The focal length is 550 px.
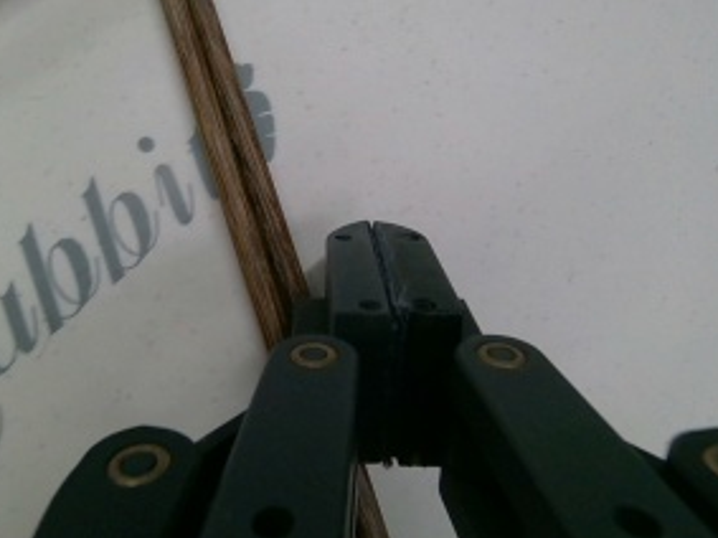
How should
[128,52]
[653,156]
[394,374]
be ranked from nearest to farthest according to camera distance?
[394,374] → [128,52] → [653,156]

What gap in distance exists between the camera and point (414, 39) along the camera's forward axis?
0.12m

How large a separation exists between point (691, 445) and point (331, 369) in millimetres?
40

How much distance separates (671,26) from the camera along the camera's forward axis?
0.486 feet

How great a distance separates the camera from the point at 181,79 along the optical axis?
0.10 meters

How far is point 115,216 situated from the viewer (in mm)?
97

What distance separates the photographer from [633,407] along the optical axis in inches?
5.26

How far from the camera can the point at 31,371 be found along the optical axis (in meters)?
0.09

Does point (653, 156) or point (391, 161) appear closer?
point (391, 161)

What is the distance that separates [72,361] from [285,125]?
0.195ft

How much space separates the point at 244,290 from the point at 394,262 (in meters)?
0.03

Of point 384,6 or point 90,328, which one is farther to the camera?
point 384,6

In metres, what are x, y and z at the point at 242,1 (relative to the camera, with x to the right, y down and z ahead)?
(-0.024, -0.054, 0.108)

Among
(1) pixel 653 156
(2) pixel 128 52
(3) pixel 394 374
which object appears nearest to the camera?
(3) pixel 394 374

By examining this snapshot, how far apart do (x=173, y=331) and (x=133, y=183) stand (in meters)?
0.03

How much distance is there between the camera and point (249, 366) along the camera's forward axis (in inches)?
4.06

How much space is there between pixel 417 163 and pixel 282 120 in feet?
0.10

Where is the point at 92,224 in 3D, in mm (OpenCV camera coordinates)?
(-48, -8, 95)

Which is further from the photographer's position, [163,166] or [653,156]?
[653,156]

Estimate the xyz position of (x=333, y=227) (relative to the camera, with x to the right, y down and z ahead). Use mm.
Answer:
(-5, -8, 111)

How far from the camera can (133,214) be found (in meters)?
0.10

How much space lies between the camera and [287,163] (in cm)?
10.9
